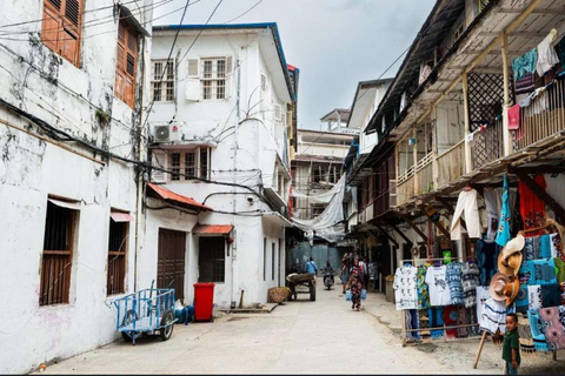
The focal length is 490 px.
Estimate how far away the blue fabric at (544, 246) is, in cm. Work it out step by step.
Opposite edges: (545, 234), (545, 258)
Real size ≈ 35.8 cm
Size in the image = 258 − 234 = 24 px
Distance from the camera = focal length × real size / size in the image = 490 × 35.8 / 24 = 730.9 cm
